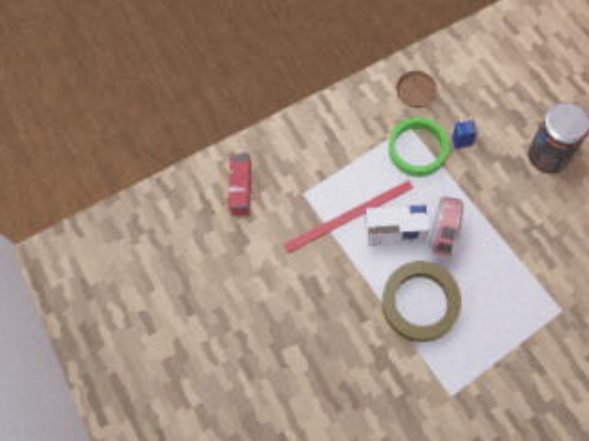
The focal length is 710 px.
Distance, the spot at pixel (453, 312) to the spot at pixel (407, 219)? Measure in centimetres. 15
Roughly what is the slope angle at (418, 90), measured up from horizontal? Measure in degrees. 1
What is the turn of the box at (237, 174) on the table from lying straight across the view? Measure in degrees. 90
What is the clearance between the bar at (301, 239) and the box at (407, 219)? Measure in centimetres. 1
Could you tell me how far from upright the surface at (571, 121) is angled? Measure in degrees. 90
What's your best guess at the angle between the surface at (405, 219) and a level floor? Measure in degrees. 0
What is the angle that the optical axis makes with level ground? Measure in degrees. 70
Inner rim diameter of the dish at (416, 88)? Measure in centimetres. 7
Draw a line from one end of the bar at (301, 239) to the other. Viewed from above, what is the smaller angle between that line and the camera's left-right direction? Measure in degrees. 27
